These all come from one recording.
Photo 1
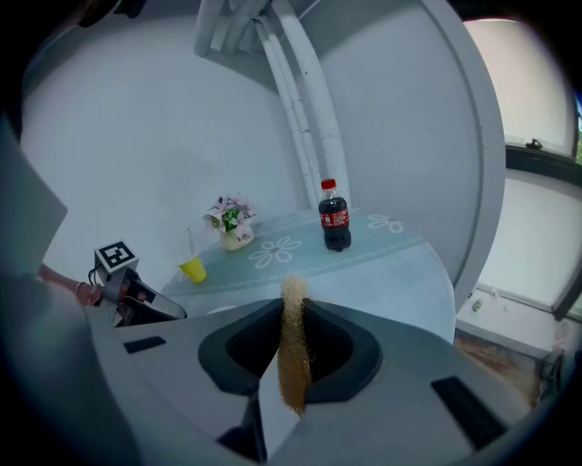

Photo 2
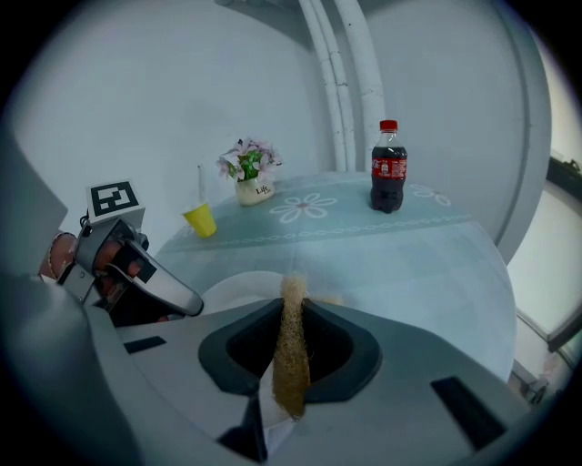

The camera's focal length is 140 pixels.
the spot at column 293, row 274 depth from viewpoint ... 6.5 inches
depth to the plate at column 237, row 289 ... 6.0 inches
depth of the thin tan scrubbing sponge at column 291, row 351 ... 3.4 inches
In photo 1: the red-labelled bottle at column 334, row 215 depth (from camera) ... 10.6 inches
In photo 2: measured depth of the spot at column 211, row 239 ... 11.3 inches
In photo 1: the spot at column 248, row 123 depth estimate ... 28.5 inches
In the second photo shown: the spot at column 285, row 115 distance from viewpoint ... 25.8 inches
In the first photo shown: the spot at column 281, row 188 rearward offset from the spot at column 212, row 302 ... 27.1 inches
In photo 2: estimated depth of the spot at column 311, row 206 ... 12.5 inches
